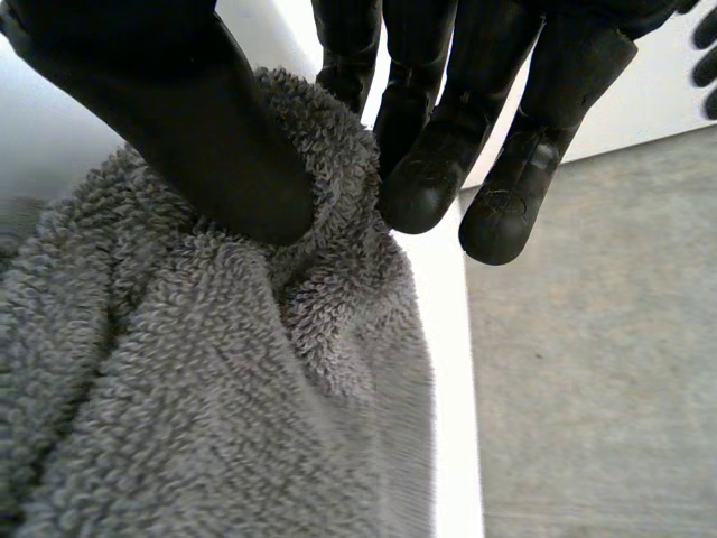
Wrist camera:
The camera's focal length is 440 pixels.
3D distance between point (x=599, y=119) and point (x=604, y=135) - 1.6 inches
depth to point (x=558, y=339) - 25.8 inches
which nearer point (x=604, y=135) vs point (x=652, y=294) - Point (x=652, y=294)
